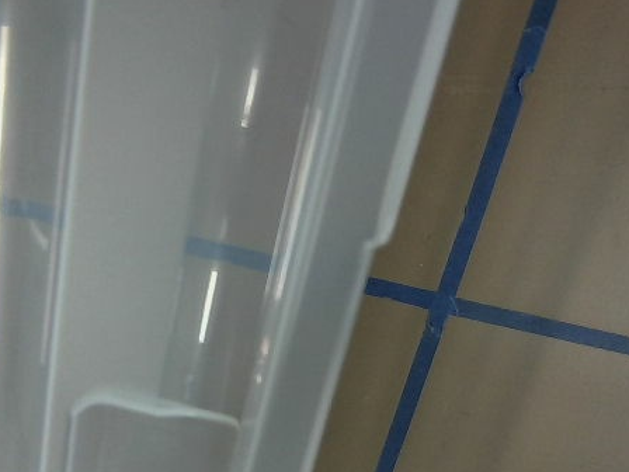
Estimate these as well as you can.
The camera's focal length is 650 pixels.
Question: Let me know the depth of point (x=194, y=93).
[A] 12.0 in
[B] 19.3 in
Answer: A

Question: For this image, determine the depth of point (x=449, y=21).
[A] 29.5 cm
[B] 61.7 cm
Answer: A

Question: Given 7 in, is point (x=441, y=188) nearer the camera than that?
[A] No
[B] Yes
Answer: A

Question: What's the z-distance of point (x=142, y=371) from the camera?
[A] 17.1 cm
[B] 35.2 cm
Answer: B

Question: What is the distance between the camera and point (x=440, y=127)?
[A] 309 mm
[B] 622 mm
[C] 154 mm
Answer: A

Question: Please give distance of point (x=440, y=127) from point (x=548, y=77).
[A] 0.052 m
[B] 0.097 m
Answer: A

